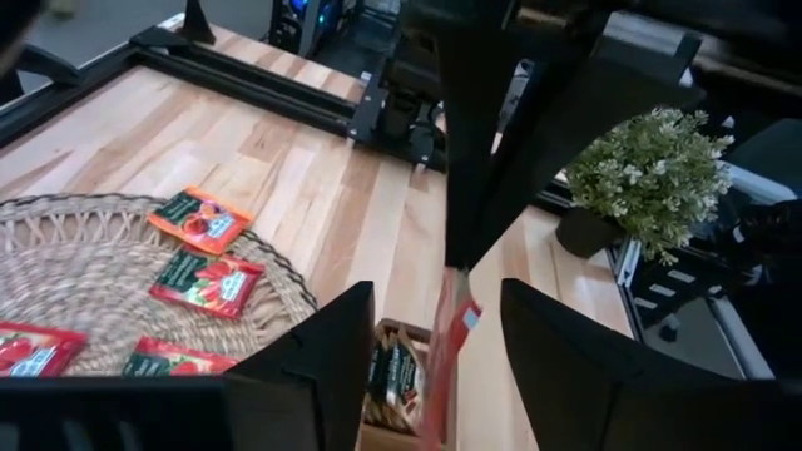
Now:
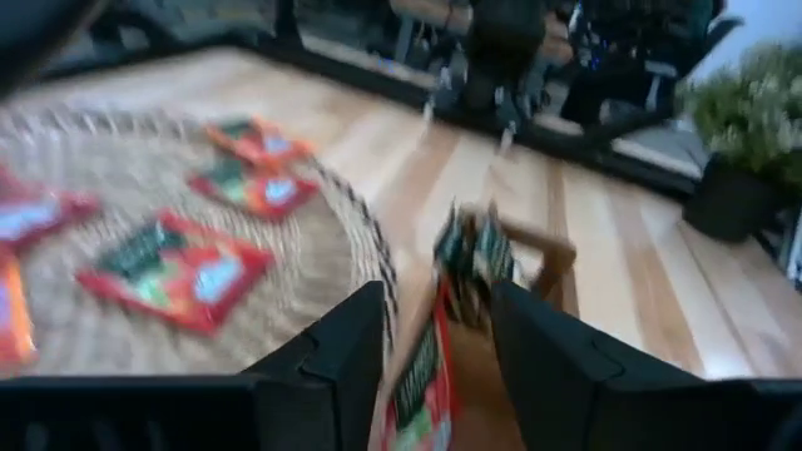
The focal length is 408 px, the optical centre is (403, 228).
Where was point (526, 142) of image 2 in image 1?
[437, 166]
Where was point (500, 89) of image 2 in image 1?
[414, 121]
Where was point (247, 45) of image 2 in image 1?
[157, 65]
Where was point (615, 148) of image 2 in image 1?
hidden
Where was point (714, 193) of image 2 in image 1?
[575, 223]
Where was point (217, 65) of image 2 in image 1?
[131, 98]
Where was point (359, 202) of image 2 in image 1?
[299, 282]
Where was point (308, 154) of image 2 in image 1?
[247, 227]
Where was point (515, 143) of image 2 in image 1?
[427, 170]
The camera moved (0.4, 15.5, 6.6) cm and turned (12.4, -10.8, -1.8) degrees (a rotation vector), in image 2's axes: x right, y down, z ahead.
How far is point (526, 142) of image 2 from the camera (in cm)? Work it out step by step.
Match in image 1: (437, 166)
Lens distortion: small
With the camera's turn undone = (437, 166) rotated by (-12.4, 10.8, 1.8) degrees = (517, 257)
Disparity in y = 257 − 142 = 115 px
Pixels from centre = 257 − 228 = 29 px
Depth = (focal length × move down − pixels from centre × move ahead) / disparity = (408 × 15.5 − 29 × 6.6) / 115 = (6324 − 191.4) / 115 = 6132.6 / 115 = 53.3 cm
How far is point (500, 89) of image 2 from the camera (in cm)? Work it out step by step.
Match in image 1: (414, 121)
Lens distortion: small
With the camera's turn undone = (414, 121) rotated by (-12.4, 10.8, 1.8) degrees = (493, 212)
Disparity in y = 212 − 89 = 123 px
Pixels from centre = 212 − 228 = -16 px
Depth = (focal length × move down − pixels from centre × move ahead) / disparity = (408 × 15.5 − (-16) × 6.6) / 123 = (6324 − (-105.6)) / 123 = 6429.6 / 123 = 52.3 cm
